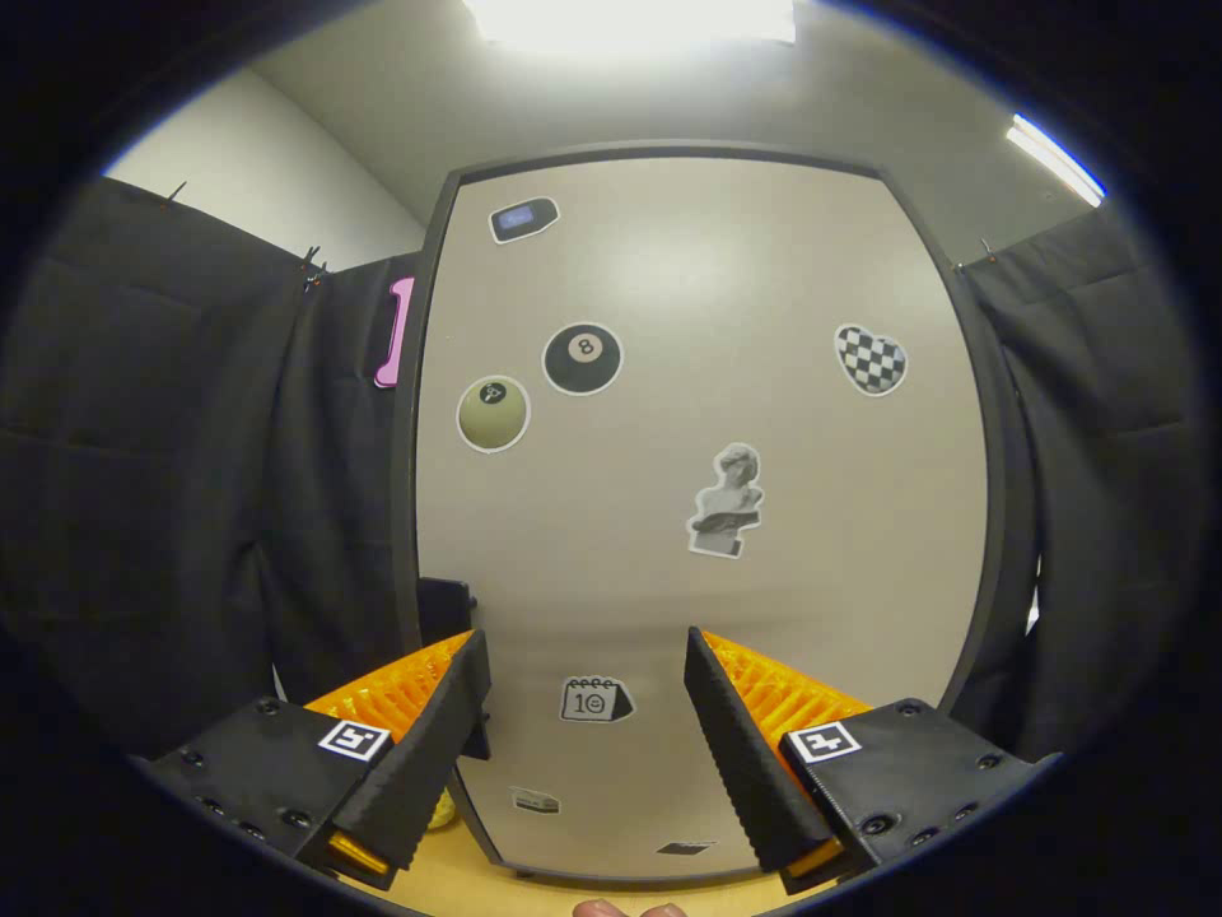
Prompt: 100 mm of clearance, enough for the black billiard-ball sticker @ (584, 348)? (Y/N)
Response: Y

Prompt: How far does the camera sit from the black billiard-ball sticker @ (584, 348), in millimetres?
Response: 223 mm

